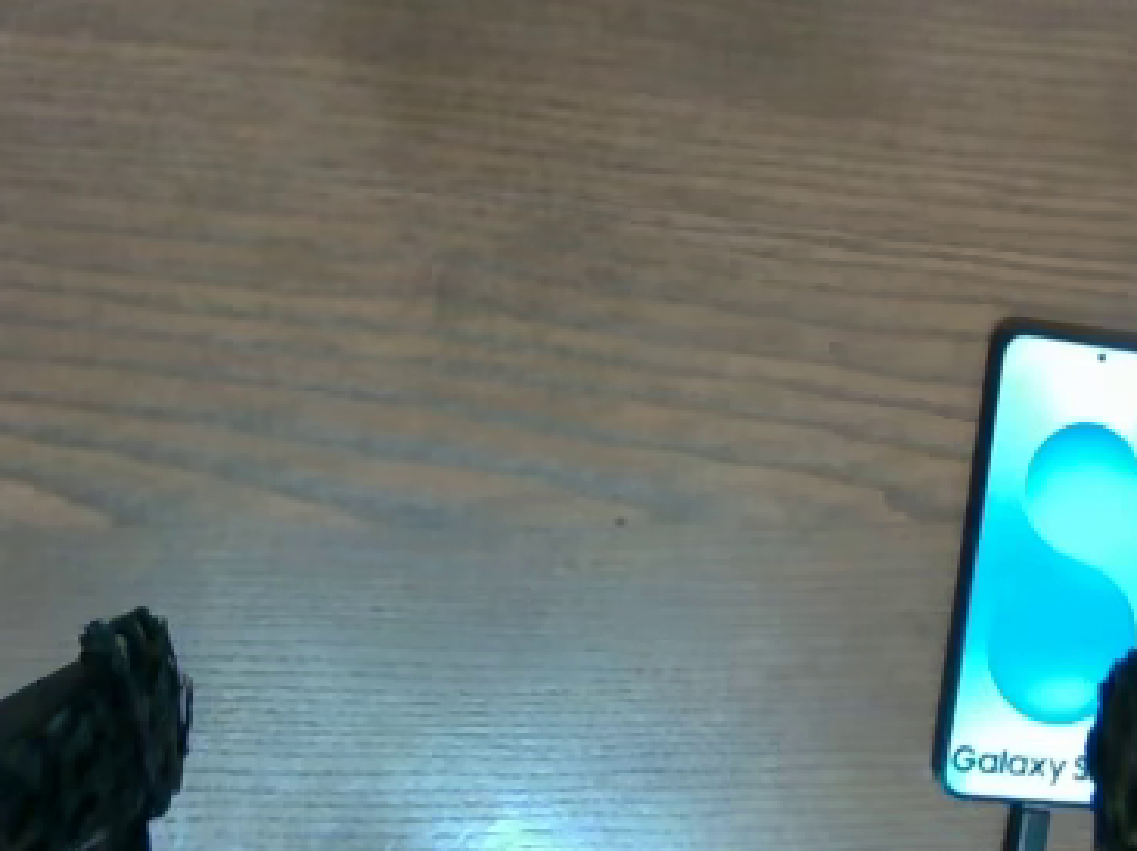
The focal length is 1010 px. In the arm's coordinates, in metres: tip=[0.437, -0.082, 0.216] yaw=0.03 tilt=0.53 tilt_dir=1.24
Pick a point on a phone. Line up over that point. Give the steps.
Phone: at (1088, 389)
Spot straight below the gripper: (489, 486)
Error right in the image ~ 0.201 m
Error up in the image ~ 0.031 m
Image right, in the arm's axes = (cos(yaw), sin(yaw)) = (cos(0.03), sin(0.03)) = (1.000, 0.030)
Image up, in the arm's axes = (-sin(yaw), cos(yaw)) = (-0.030, 1.000)
Move = error right * image right + error up * image up = 0.201 * (1.000, 0.030) + 0.031 * (-0.030, 1.000) = (0.200, 0.037) m
Goal = tip + move = (0.437, -0.082) + (0.200, 0.037) = (0.637, -0.045) m
Distance to move = sqrt(0.200**2 + 0.037**2) = 0.203 m
Lined up before moving (within 0.02 m)? 0.203 >= 0.02, so no
